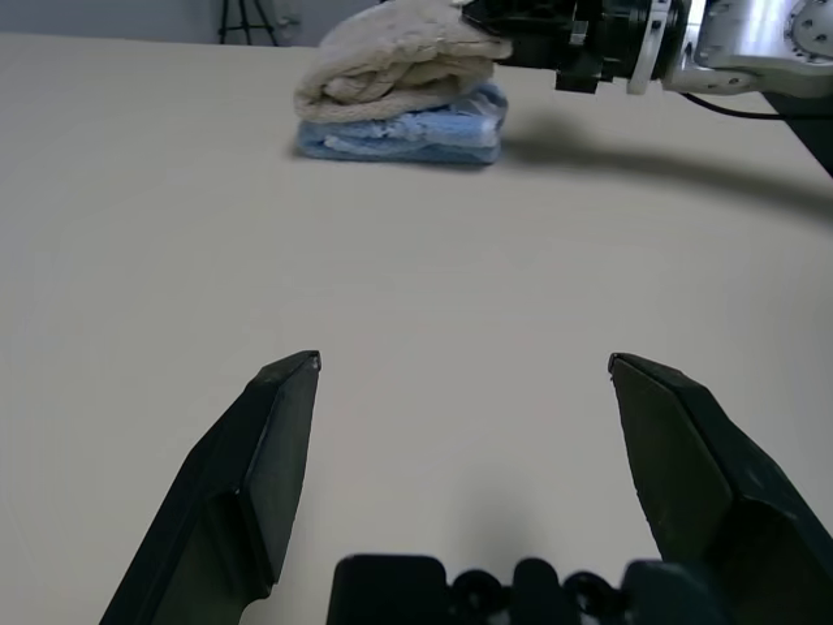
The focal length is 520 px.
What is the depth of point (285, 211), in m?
0.388
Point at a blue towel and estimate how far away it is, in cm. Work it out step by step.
Location: (458, 133)
Edges: (302, 123), (501, 123)
Apparent size = 501 − 302 = 199 px
Physical size ≈ 16.9 cm
Distance = focal length × physical size ÷ apparent size = 520 × 16.9 ÷ 199 = 44.2 cm
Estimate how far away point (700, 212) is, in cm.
37.4
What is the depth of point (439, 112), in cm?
42.1
